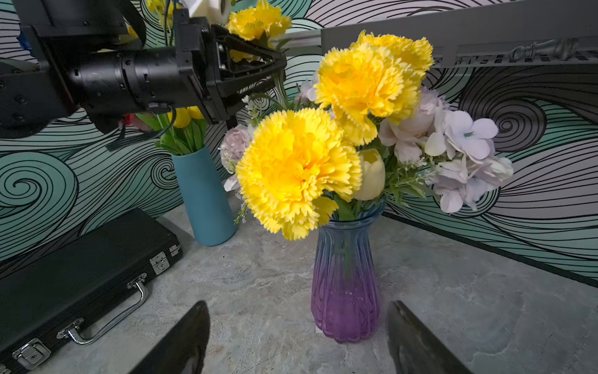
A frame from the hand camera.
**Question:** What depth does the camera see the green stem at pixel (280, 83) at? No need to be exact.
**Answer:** 0.26 m

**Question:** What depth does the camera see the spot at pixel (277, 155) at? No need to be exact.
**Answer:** 0.14 m

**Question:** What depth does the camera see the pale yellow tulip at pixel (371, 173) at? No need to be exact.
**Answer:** 0.19 m

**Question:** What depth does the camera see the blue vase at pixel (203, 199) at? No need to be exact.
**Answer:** 0.50 m

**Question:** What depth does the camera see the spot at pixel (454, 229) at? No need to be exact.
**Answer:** 0.55 m

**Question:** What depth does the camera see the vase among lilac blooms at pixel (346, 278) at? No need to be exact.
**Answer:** 0.31 m

